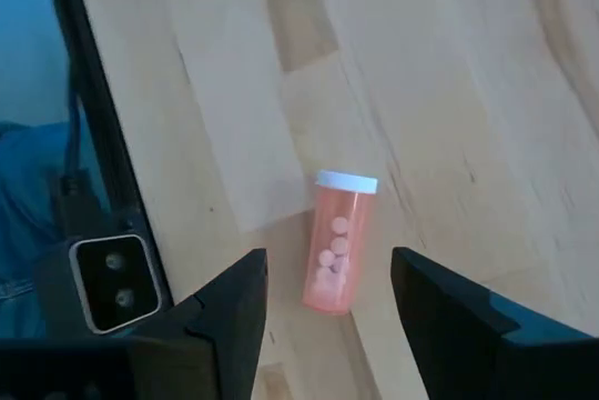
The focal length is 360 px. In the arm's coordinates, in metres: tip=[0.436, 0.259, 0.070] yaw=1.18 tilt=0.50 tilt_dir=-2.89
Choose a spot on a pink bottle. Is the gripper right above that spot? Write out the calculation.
Pink bottle: at (335, 247)
Spot straight below the gripper: (367, 244)
Offset right in the image ~ -0.015 m
Offset up in the image ~ -0.002 m
Image right, in the arm's axes = (cos(yaw), sin(yaw)) = (cos(1.18), sin(1.18)) = (0.381, 0.925)
Image up, in the arm's axes = (-sin(yaw), cos(yaw)) = (-0.925, 0.381)
Move = offset right * image right + offset up * image up = -0.015 * (0.381, 0.925) + (-0.002) * (-0.925, 0.381) = (-0.004, -0.015) m
Target = tip + move = (0.436, 0.259) + (-0.004, -0.015) = (0.432, 0.244) m
Length of the move = sqrt((-0.004)**2 + (-0.015)**2) = 0.016 m
Lined up (within 0.02 m)? 0.016 < 0.02, so yes
